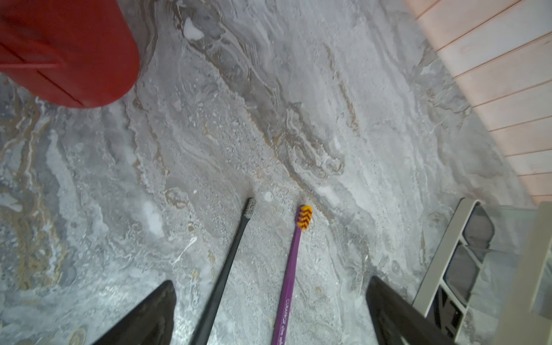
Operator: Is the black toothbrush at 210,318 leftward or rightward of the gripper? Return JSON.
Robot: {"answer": "left"}
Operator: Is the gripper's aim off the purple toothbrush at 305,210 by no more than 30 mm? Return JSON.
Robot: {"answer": false}
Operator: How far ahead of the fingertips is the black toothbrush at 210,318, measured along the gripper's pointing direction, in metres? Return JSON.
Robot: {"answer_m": 0.047}
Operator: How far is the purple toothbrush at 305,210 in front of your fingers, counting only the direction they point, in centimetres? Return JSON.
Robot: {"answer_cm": 11.3}
